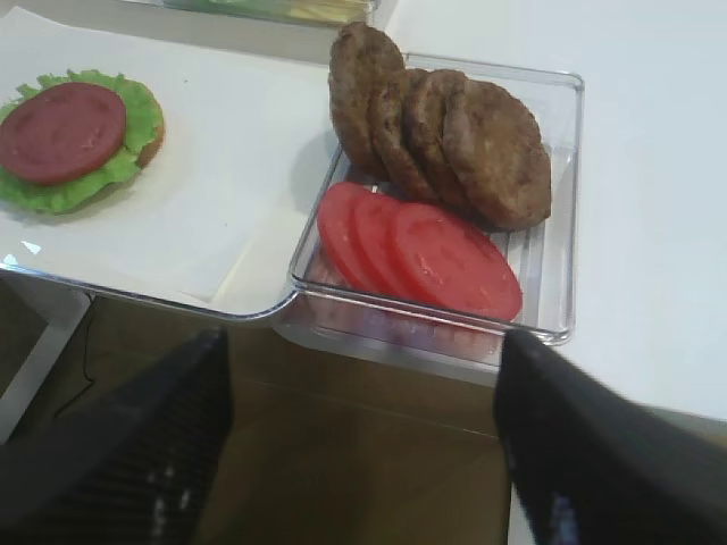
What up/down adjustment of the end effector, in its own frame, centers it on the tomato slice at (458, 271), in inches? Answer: Down by 1.6 inches
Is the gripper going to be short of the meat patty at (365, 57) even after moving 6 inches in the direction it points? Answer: Yes
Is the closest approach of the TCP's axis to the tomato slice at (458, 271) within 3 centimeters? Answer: No
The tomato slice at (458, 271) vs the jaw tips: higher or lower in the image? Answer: Higher
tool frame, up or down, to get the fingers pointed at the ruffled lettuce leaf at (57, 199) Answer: Down
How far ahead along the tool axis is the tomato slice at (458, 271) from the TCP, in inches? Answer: 5.8 inches
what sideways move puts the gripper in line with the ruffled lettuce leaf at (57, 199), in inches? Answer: Left by 7.2 inches
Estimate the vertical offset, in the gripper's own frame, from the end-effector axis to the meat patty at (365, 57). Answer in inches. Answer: Up by 2.2 inches
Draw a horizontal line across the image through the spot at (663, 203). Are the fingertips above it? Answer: No
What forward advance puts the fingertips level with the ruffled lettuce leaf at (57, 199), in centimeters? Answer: 22.0 centimeters
